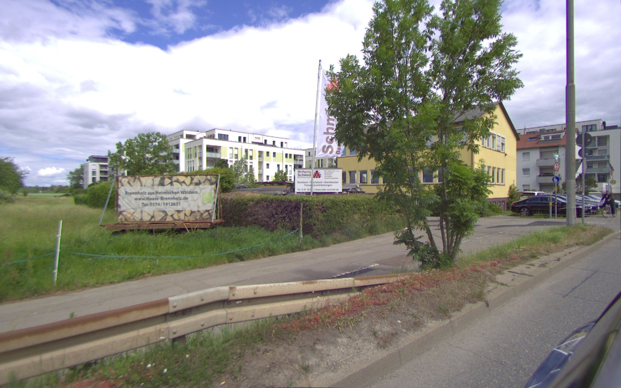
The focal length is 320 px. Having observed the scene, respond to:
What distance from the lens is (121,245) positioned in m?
11.0

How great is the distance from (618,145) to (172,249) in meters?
96.5

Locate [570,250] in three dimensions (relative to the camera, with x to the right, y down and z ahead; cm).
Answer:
(637, 141, 775)

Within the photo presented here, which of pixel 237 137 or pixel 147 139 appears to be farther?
pixel 237 137

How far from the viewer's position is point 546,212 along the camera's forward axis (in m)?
22.2

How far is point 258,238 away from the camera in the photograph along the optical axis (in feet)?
39.5

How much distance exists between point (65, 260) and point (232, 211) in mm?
8372

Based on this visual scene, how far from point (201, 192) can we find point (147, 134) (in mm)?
39239

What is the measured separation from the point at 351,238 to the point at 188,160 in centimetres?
6545

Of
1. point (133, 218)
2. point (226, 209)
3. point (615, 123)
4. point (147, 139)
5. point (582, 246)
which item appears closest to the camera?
point (582, 246)

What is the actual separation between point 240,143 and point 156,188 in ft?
194

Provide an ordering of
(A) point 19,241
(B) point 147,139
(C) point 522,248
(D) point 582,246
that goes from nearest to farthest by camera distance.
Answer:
(C) point 522,248 < (D) point 582,246 < (A) point 19,241 < (B) point 147,139

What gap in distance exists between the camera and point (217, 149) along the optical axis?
232ft

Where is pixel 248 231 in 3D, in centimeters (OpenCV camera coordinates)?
(-240, 166, 1326)

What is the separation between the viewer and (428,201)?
198 inches

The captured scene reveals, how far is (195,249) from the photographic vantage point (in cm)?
1109

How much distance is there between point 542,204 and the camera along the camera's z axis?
22445 mm

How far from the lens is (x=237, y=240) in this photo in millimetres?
11837

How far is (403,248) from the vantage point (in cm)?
1153

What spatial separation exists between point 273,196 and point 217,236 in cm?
320

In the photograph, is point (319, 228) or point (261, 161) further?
point (261, 161)

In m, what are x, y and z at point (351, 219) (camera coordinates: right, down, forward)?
(2.03, 1.26, 14.62)
